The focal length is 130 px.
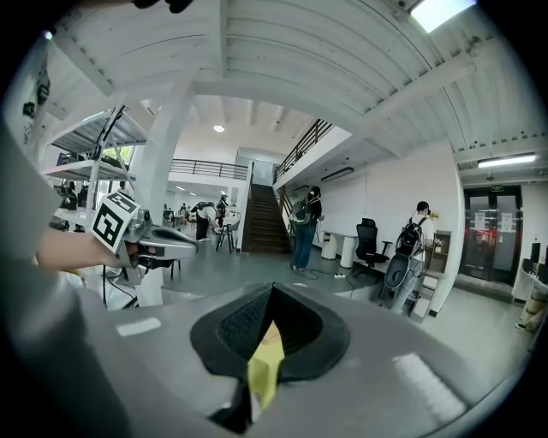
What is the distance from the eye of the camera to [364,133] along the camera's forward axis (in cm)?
148.3

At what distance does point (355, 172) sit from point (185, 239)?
3.893 m

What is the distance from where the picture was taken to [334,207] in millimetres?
3822

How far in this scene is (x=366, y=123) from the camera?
1363 mm

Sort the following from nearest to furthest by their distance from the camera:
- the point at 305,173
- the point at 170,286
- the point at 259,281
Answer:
the point at 170,286
the point at 259,281
the point at 305,173

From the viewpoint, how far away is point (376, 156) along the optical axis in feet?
7.511

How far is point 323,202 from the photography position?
4.390 metres

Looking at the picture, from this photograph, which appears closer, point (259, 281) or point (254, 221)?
point (259, 281)

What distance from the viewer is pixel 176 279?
50.96 inches

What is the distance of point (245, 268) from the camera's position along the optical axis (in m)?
2.084

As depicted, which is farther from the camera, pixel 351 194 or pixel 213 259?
pixel 351 194

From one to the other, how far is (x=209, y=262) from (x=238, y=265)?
519 millimetres

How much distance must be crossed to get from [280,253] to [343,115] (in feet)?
10.095

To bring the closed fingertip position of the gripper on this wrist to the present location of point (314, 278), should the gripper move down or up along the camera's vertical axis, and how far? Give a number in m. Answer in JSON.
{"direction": "down", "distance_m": 0.926}

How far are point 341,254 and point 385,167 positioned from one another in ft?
8.035

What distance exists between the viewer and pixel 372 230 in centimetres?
231.2

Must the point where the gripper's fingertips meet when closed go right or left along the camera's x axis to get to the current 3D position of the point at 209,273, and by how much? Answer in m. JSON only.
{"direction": "left", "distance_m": 0.934}

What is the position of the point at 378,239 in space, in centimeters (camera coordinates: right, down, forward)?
(216.9, 42.7, 227.5)

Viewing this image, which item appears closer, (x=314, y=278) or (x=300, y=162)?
(x=314, y=278)

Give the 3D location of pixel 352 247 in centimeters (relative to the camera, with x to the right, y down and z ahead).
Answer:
(170.2, 63.3, 255.1)

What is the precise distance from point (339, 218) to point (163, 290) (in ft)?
13.333

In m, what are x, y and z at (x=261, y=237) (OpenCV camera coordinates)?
(-0.359, 0.516, 3.542)

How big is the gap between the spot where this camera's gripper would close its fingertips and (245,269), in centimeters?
214.5

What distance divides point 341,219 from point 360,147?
77.86 inches

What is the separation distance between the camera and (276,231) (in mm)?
3865

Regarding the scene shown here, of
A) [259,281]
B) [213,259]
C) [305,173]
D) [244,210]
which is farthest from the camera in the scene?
[305,173]

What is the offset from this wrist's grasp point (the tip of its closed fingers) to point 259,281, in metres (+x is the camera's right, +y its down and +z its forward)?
(-0.199, 0.824, 1.604)
